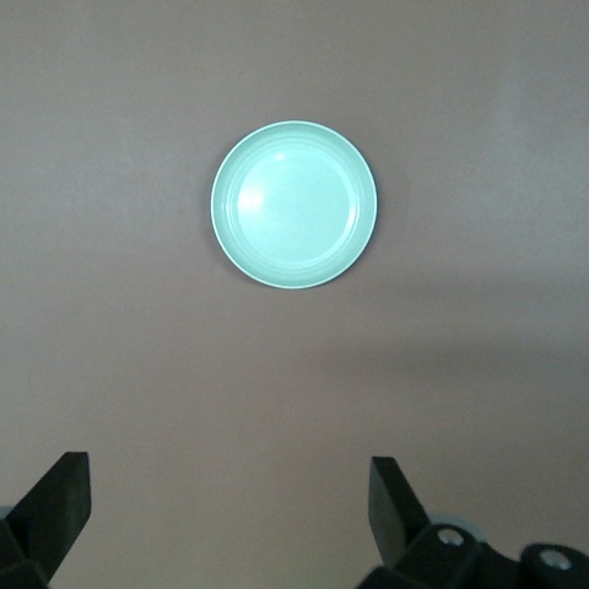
- Tell me if the mint plate would slide into a 10 centimeters opening without touching the sides. Answer yes or no.
= No.
- I'd like the distance from the camera to the mint plate. Answer in centimeters.
= 59.4
